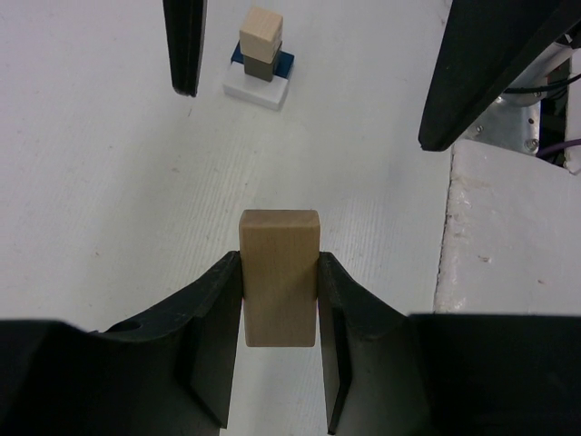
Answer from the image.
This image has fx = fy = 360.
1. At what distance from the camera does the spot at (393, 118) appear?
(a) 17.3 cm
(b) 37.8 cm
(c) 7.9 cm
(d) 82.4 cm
b
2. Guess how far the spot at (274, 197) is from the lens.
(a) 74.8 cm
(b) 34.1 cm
b
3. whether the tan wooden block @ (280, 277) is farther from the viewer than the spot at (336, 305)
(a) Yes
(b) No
a
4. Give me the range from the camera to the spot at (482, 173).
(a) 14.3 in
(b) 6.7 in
a
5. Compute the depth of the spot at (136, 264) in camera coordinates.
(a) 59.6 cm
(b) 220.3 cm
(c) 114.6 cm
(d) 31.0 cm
d
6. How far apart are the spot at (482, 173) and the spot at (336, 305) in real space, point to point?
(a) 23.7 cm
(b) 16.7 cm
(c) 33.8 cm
c
